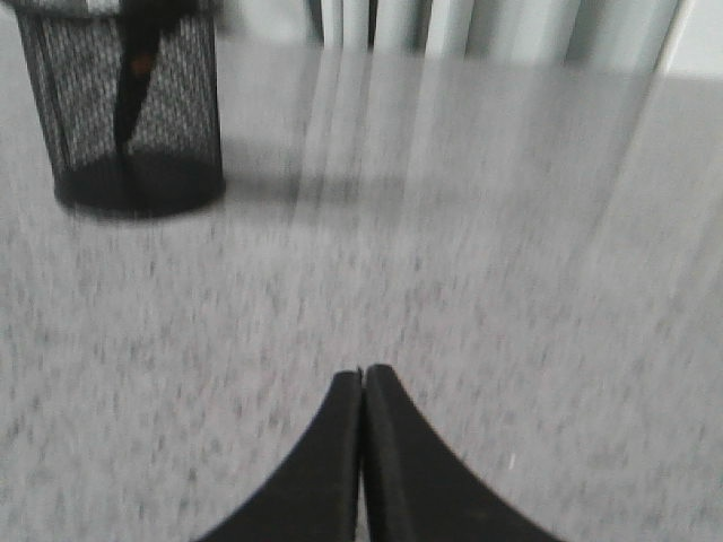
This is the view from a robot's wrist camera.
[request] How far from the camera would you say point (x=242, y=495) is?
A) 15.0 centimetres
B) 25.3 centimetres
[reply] A
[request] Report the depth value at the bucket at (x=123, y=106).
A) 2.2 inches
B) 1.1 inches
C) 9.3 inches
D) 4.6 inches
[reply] C
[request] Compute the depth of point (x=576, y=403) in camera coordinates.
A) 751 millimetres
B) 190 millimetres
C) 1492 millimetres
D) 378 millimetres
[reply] B
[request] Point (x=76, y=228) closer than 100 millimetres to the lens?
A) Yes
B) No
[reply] B
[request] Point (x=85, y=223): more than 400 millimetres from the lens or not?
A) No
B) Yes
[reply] A
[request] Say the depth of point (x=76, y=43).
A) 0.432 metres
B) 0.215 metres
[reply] B
